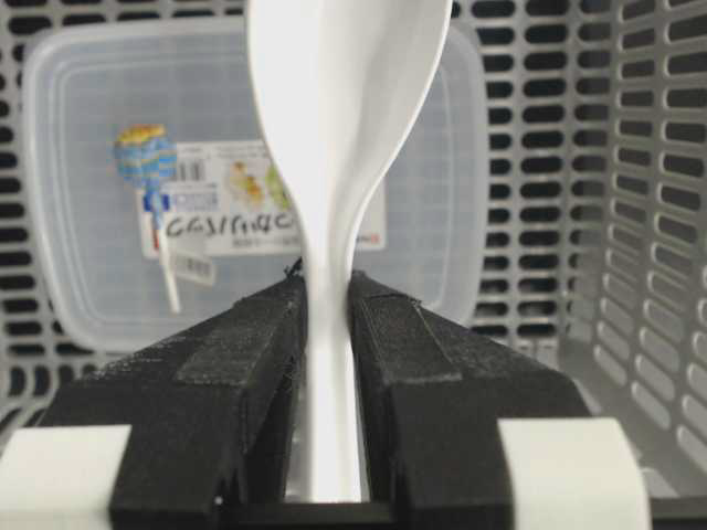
Looking at this photo, what's the depth of pixel (666, 272) (centimeters)? Round it. Spell it out. Thirty-five centimetres.
Where in the image can you see the chinese spoon? (337, 166)
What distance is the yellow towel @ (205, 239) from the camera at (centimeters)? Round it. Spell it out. No yellow towel in view.
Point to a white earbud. Not in view.
Where along the depth axis is pixel (62, 165), counting from the camera (centimeters)? Round it. Spell it out. Thirty-two centimetres.
